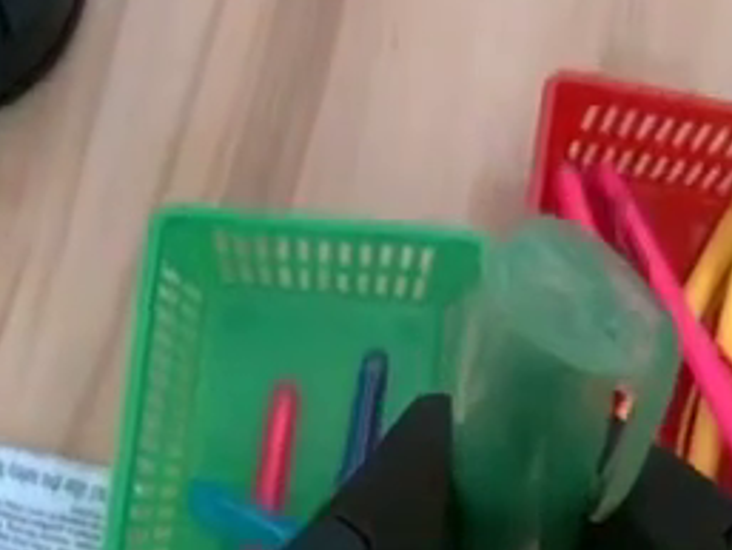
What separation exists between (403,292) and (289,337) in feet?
0.152

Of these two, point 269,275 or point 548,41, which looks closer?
point 269,275

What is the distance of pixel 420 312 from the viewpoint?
1.162 feet

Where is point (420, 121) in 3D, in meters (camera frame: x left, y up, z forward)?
(-0.023, 0.063, 0.378)

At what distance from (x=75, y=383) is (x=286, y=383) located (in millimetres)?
77

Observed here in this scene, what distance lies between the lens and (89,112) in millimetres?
374

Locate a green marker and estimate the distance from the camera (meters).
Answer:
(551, 391), 0.071 meters

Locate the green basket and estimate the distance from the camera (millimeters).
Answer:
(223,380), 346 millimeters

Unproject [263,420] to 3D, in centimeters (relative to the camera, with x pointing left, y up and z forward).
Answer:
(3.7, -5.4, 34.3)

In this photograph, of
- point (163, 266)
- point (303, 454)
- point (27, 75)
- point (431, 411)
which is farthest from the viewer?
point (27, 75)

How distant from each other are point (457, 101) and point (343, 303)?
0.098 m

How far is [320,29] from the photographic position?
38.6 cm

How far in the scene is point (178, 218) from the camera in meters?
0.304

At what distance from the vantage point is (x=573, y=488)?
0.252 ft

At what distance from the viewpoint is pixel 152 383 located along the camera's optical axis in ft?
0.992

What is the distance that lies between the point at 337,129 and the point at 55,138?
0.362 feet

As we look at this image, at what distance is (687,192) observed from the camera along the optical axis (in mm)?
363

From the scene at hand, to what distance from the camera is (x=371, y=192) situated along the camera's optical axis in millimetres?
369

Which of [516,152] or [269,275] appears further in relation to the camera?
[516,152]
